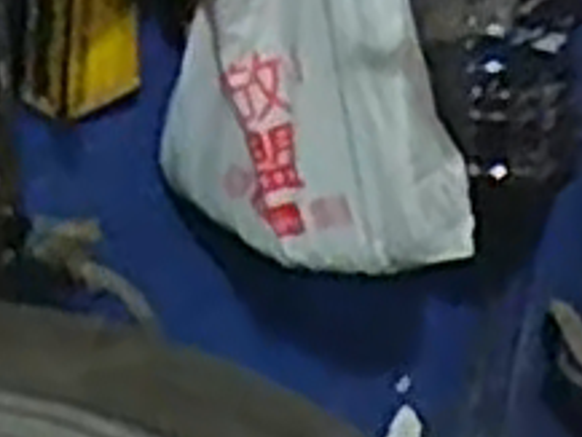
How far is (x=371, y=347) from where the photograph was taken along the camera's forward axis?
1.583 m

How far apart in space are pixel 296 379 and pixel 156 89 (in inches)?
15.76

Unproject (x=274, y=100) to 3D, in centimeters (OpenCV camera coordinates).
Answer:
(-1.2, -8.9, 121.1)

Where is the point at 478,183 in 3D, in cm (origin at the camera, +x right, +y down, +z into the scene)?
(14.7, -2.7, 125.0)

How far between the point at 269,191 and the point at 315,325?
0.344 meters

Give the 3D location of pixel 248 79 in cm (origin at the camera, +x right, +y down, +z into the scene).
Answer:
(-3.2, -10.4, 120.4)

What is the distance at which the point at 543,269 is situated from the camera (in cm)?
154.9

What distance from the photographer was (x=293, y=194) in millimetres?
1235

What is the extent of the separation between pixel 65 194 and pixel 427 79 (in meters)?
0.301

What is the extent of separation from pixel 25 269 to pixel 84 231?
0.053m

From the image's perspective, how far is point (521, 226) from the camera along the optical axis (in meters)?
1.490

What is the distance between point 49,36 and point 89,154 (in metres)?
0.110

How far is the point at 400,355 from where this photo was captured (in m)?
1.588

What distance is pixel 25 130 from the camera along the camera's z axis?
124.2 centimetres

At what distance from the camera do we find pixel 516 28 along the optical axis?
1326 mm

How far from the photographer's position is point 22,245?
123.3cm

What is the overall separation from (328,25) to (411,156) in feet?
0.381

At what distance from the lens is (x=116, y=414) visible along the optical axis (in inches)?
28.61
